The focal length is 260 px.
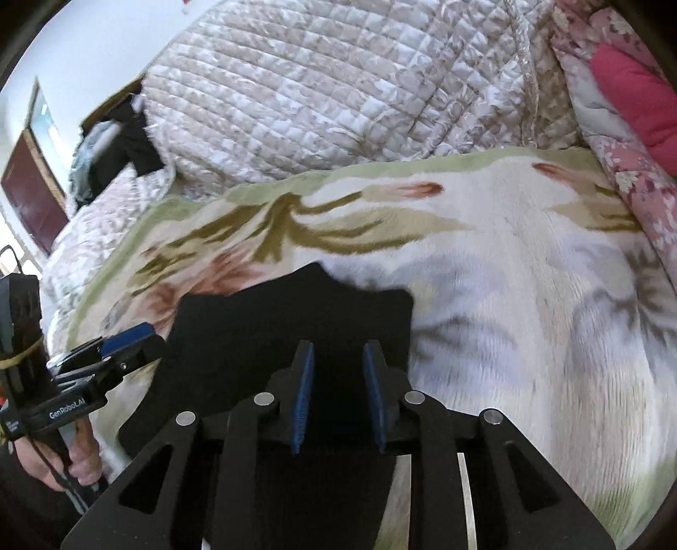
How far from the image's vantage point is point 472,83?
0.271 metres

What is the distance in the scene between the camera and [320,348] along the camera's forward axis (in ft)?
0.504

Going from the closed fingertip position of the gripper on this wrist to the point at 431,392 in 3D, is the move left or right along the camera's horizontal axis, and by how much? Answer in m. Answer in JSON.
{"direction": "right", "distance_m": 0.055}

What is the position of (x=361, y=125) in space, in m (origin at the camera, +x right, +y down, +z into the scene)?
(0.039, -0.253, 0.362)

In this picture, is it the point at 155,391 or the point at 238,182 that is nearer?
the point at 155,391

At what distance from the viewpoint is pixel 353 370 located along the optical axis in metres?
0.139

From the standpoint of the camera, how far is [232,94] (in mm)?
391

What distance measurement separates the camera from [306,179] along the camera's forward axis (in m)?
0.395

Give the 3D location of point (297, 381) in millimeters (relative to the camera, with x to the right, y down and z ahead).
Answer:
(-14, 34, 86)

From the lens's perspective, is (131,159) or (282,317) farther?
(131,159)

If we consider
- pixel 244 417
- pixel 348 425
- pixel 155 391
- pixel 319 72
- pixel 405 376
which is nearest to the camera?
pixel 244 417

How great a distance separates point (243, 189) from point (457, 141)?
1.266ft

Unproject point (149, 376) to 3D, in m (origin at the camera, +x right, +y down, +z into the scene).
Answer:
(-0.208, 0.103, 0.219)

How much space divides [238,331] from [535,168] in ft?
1.162

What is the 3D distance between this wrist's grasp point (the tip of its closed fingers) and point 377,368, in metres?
0.037

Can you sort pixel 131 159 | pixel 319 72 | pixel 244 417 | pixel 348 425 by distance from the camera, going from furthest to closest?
pixel 131 159
pixel 319 72
pixel 348 425
pixel 244 417

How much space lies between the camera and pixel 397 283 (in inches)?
8.18

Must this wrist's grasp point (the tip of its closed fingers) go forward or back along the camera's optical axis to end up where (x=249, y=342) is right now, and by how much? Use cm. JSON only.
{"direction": "forward", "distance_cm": 4.3}

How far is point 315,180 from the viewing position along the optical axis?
39.0cm

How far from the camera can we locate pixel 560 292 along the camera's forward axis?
0.448 feet

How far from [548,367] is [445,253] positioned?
12.5 cm

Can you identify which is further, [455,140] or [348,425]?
[455,140]

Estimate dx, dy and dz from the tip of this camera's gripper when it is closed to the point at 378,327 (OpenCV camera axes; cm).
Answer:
(2.5, -0.8, 3.3)

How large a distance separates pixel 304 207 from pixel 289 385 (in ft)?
1.007

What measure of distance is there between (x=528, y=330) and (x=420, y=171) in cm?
25.8

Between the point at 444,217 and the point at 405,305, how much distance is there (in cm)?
11.2

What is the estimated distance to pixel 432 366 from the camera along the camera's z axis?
150 mm
